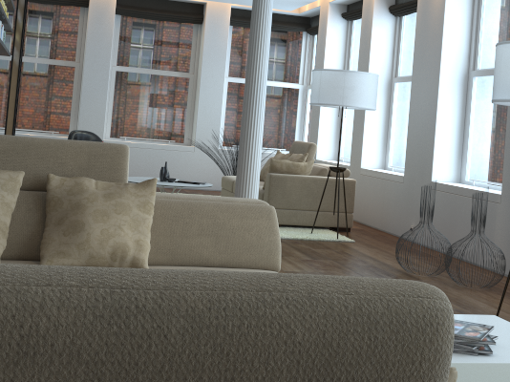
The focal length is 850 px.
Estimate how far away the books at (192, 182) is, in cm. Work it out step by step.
Endpoints: (175, 181), (206, 184)
Actual size ≈ 34.2 cm
Size in pixels = √((206 − 175)² + (184 − 181)²) = 31 px
Distance from the camera = focal length × actual size ÷ size in pixels = 850 × 34.2 ÷ 31 = 937.7 cm
